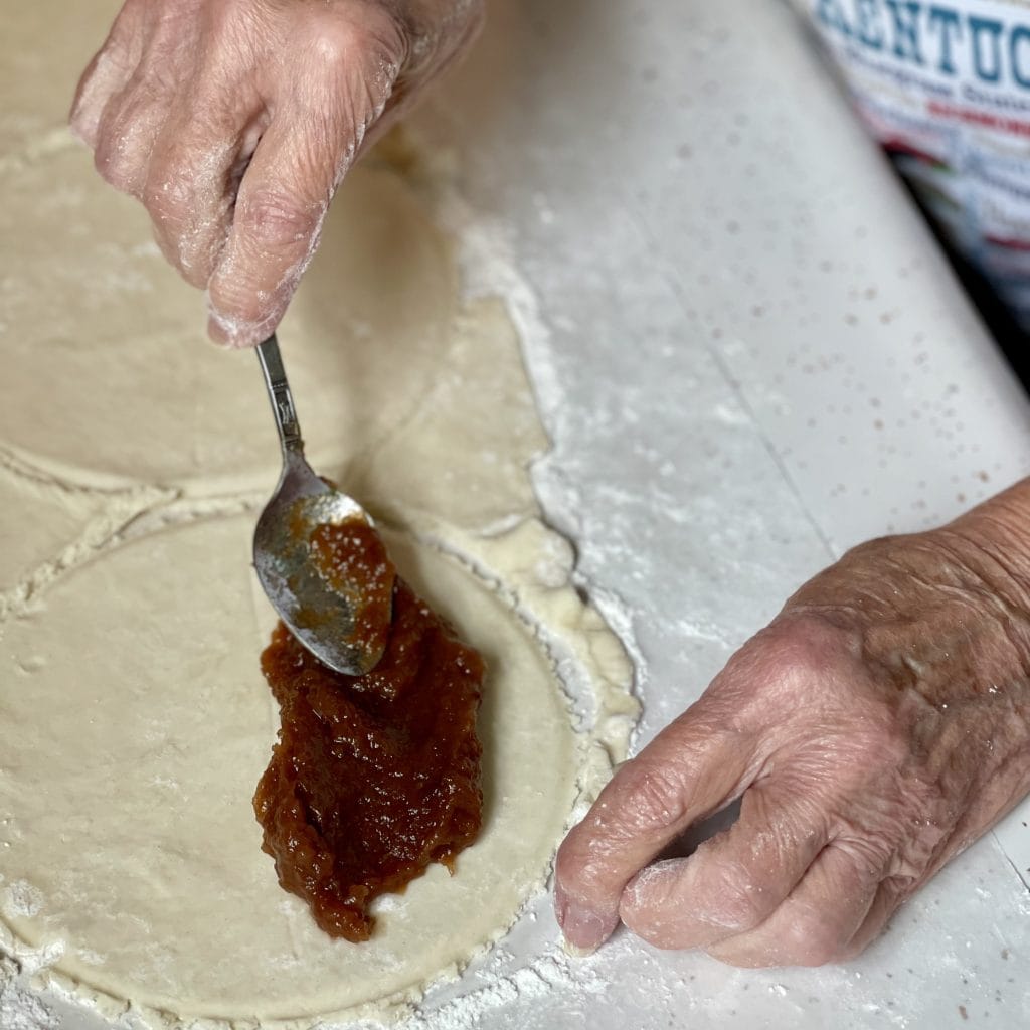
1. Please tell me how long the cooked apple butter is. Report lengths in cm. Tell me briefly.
I'd say 9.3 centimeters.
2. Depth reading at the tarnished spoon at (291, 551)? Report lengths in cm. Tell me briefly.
That's 47.9 centimeters.
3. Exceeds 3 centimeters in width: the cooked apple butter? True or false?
true
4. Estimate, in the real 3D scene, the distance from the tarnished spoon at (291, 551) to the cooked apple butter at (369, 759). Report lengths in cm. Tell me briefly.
Best guess: 6.2 centimeters.
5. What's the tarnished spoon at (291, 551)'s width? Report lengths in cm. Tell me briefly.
Around 3.1 centimeters, I'd say.
